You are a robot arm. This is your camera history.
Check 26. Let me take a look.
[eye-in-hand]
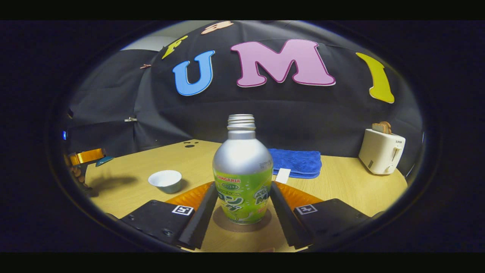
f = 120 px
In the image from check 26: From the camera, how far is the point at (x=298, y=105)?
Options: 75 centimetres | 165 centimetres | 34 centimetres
34 centimetres
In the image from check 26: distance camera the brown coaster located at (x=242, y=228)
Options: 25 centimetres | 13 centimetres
13 centimetres
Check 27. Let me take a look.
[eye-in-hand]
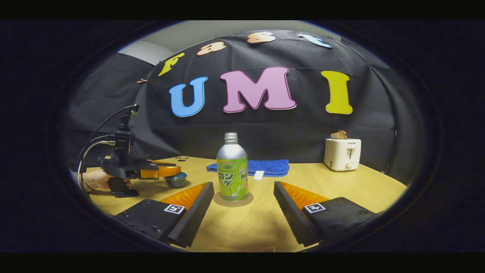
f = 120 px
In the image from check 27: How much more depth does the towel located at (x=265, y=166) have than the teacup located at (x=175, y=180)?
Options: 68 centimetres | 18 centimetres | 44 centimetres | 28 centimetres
18 centimetres
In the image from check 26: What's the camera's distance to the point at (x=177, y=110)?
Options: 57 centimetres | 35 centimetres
57 centimetres
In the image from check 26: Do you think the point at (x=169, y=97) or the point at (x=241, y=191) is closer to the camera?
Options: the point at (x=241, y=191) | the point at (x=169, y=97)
the point at (x=241, y=191)
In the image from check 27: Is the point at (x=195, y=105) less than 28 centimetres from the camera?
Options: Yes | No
No
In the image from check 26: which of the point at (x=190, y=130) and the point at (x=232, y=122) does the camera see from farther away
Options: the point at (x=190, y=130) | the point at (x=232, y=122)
the point at (x=190, y=130)
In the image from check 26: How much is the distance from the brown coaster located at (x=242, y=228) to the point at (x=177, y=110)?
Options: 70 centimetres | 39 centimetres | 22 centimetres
70 centimetres
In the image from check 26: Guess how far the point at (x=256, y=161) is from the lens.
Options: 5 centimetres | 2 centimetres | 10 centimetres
10 centimetres
